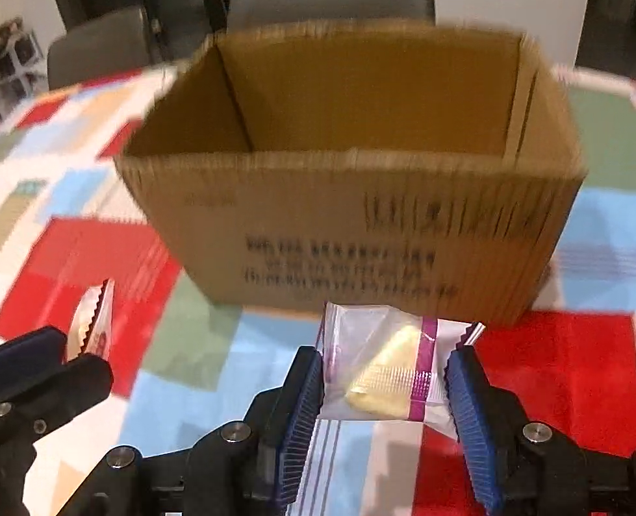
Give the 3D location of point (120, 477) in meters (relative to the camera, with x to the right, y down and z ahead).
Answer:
(-0.042, 0.044, 0.065)

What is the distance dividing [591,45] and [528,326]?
268.0cm

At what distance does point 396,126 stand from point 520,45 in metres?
0.116

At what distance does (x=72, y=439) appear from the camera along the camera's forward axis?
0.257 meters

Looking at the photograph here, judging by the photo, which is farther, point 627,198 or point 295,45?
point 627,198

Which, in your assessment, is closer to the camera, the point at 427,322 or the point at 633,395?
the point at 427,322

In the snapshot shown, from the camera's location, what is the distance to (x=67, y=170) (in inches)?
19.47

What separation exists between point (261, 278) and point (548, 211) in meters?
0.170

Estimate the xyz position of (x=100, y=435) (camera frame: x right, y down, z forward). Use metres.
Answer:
(-0.175, 0.135, 0.257)

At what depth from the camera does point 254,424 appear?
86mm

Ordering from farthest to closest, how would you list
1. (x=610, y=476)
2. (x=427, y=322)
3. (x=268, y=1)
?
1. (x=268, y=1)
2. (x=427, y=322)
3. (x=610, y=476)

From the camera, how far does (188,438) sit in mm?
248

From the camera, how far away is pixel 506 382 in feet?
0.753

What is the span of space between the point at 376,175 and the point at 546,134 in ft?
0.354

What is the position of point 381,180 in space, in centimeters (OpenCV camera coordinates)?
(2.5, -3.1, 15.7)

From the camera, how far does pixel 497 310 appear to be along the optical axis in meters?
0.228

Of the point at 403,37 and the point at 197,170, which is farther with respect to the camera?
the point at 403,37

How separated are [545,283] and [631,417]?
0.400 feet

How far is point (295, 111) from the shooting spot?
30.8 cm

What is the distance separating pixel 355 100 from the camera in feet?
0.941

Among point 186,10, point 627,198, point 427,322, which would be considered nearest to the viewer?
point 427,322

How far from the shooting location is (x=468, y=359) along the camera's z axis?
10.4 centimetres

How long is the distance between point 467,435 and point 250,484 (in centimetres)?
5.3
